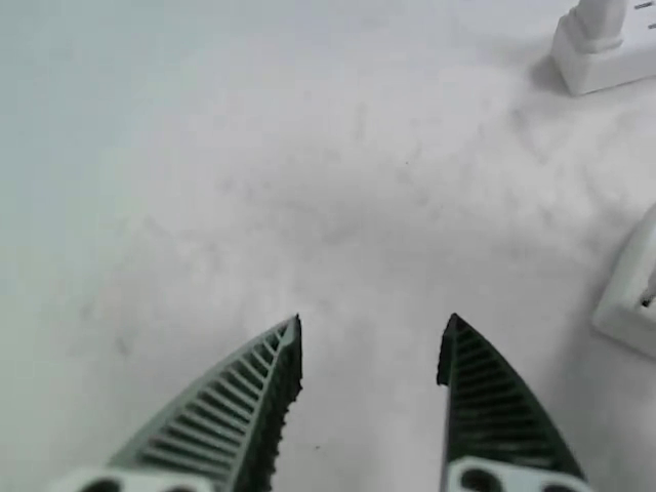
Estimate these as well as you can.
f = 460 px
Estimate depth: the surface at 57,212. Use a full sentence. In this image, the depth of the surface at 57,212 is roughly 23.6 cm.
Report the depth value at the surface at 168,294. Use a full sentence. Looking through the camera, the surface at 168,294 is about 20.1 cm away.
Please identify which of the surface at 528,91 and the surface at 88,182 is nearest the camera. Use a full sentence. Depth-wise, of the surface at 528,91 and the surface at 88,182, the nearer is the surface at 528,91.
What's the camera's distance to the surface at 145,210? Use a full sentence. Relative to the camera, the surface at 145,210 sits at a depth of 22.4 cm.
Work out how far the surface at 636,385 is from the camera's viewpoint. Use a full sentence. The distance from the camera to the surface at 636,385 is 14.8 cm.
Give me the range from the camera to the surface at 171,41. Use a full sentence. The range from the camera to the surface at 171,41 is 27.3 cm.
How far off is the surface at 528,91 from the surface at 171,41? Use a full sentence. The actual distance between the surface at 171,41 and the surface at 528,91 is close to 20.0 cm.
